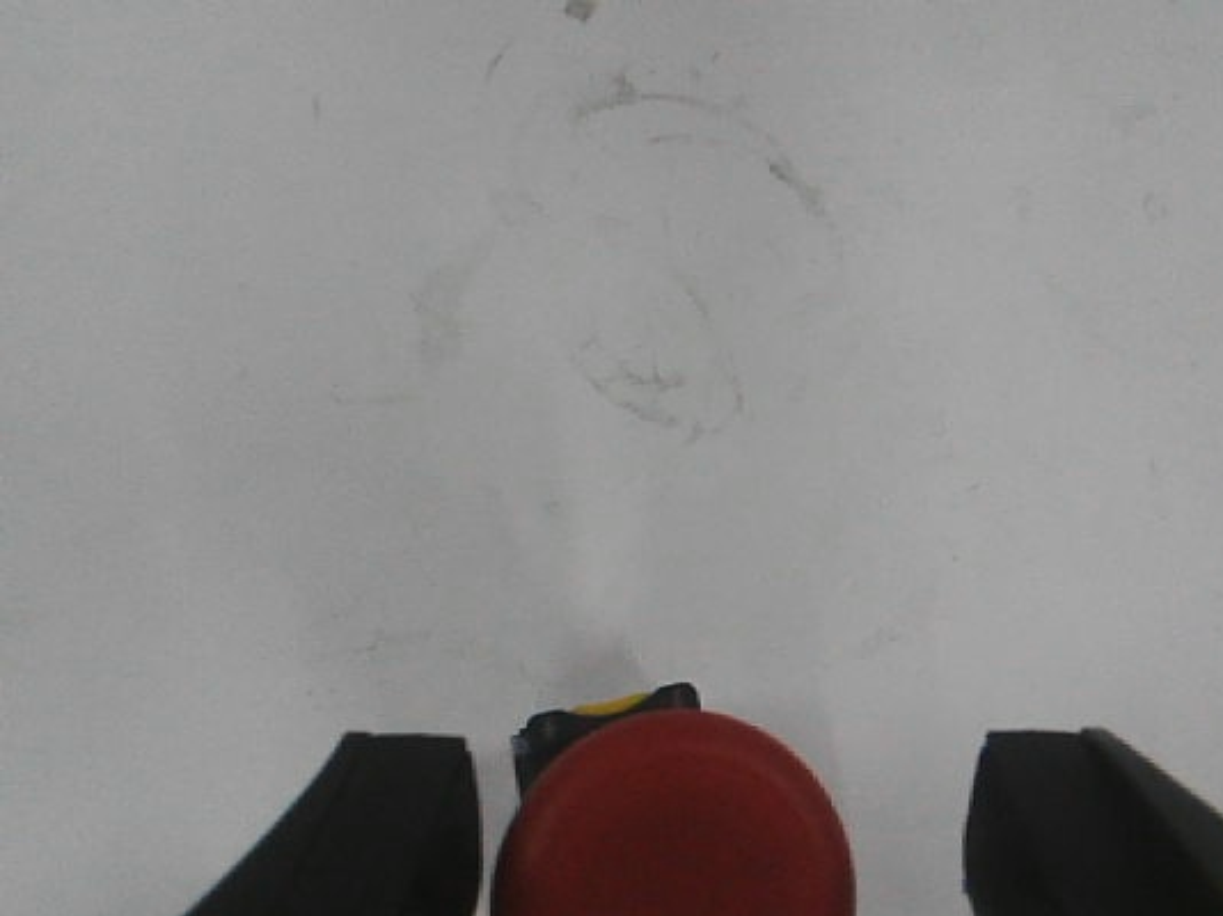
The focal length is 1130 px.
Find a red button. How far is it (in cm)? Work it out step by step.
Pixel: (674, 910)
Endpoints: (493, 903), (853, 903)
Apparent size = 853 - 493 = 360 px
Actual size ≈ 4.0 cm
Distance = focal length × actual size / apparent size = 1130 × 4.0 / 360 = 12.6 cm
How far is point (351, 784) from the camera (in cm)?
10.0
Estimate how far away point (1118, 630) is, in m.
0.223
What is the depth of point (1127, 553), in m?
0.226
